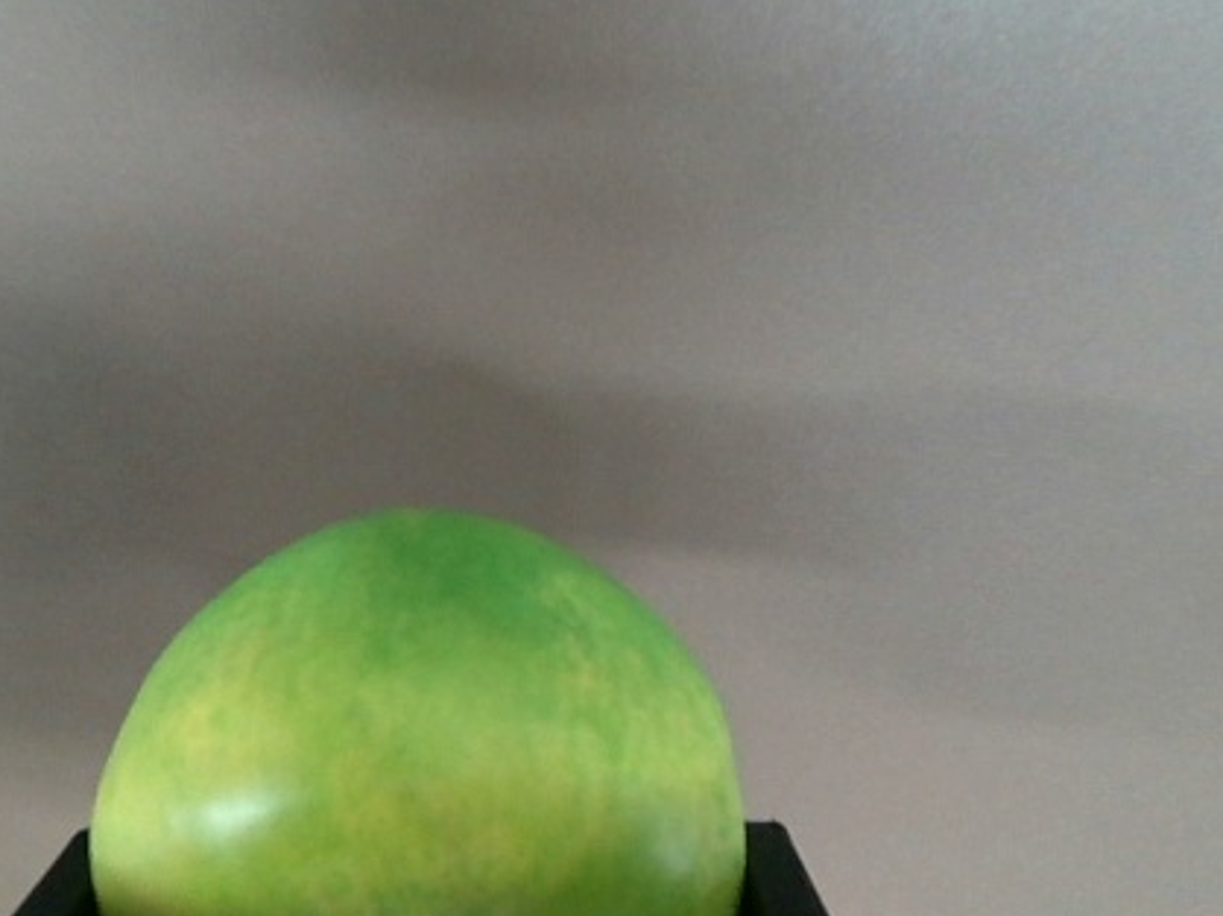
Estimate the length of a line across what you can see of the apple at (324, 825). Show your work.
Real size ≈ 7.5 cm
Edges: (92, 825), (741, 825)
Apparent size = 741 - 92 = 649 px
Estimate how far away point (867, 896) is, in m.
0.291
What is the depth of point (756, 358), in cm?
23.6
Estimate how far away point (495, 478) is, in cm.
25.6
